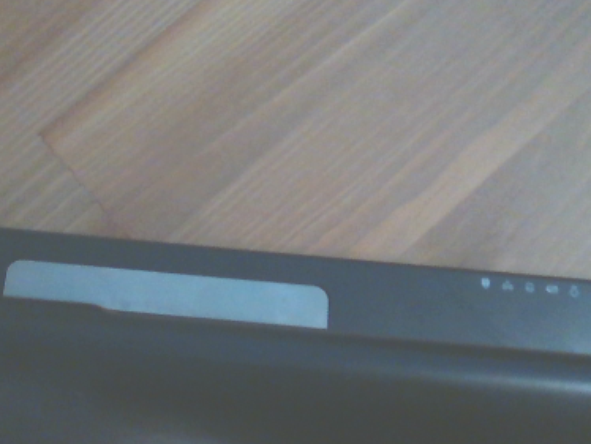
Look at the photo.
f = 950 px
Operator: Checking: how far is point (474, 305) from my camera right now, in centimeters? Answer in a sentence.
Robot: The range from the camera to point (474, 305) is 25.4 centimeters.
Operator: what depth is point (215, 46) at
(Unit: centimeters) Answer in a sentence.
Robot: Looking through the camera, point (215, 46) is about 28.4 centimeters away.
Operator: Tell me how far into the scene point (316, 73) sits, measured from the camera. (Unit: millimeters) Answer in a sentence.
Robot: The distance between the lens and point (316, 73) is 285 millimeters.
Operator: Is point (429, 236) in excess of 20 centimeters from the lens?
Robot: yes
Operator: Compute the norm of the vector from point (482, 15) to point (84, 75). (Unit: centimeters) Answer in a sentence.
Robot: As the crow flies, point (482, 15) to point (84, 75) is 12.0 centimeters.
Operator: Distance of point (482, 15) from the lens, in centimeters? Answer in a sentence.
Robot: The camera is separated from point (482, 15) by 29.4 centimeters.
